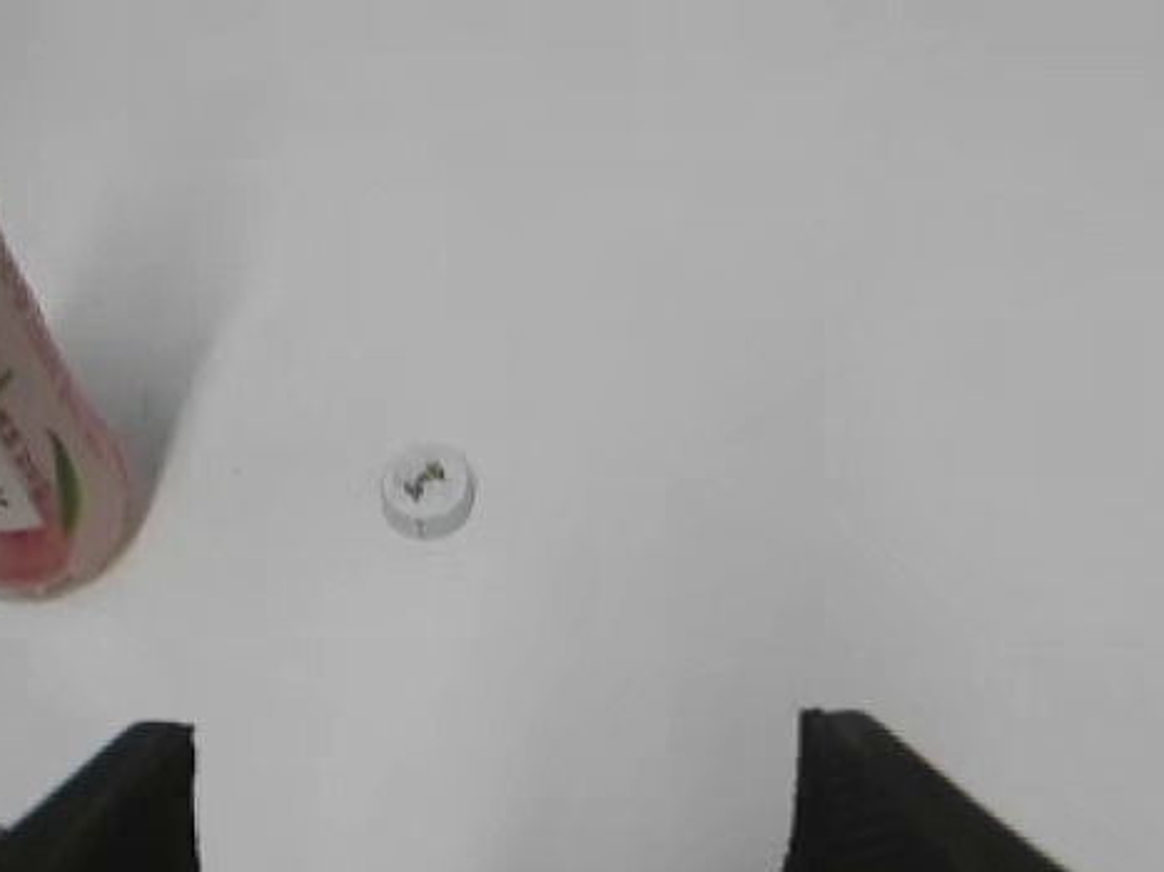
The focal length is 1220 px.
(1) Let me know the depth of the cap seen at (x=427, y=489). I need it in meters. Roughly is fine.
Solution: 0.40 m
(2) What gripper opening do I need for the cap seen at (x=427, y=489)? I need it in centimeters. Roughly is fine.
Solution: 3 cm
